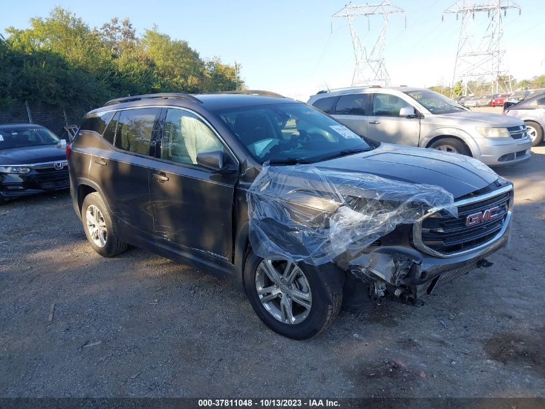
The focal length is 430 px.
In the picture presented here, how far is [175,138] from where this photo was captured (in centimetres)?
421

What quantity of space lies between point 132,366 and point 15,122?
18.8 m

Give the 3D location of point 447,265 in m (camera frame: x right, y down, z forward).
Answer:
(1.19, 0.42, 2.96)

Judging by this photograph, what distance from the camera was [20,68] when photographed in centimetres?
1979

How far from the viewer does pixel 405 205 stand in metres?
2.79

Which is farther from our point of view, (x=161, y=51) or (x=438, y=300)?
(x=161, y=51)

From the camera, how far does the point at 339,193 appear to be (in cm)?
295

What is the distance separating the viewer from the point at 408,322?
3.56 meters

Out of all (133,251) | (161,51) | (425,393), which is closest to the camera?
(425,393)

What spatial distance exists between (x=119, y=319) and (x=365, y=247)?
2384 millimetres

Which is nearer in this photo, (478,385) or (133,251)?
(478,385)

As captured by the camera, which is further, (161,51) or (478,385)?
(161,51)

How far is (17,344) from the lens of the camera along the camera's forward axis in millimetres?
3590

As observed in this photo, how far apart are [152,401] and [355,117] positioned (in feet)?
26.1

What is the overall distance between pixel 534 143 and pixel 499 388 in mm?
11326

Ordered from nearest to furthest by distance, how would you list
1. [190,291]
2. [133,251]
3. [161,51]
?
[190,291] → [133,251] → [161,51]

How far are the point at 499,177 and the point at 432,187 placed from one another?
3.77 feet

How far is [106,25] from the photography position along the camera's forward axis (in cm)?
6536

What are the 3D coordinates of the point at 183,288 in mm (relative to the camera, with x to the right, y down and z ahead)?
(-916, 860, 4437)

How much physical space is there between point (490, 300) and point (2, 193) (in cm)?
832

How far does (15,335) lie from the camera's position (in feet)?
12.2

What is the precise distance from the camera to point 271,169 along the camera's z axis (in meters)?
3.36

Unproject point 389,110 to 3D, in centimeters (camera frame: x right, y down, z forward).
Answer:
(249, -200, 919)
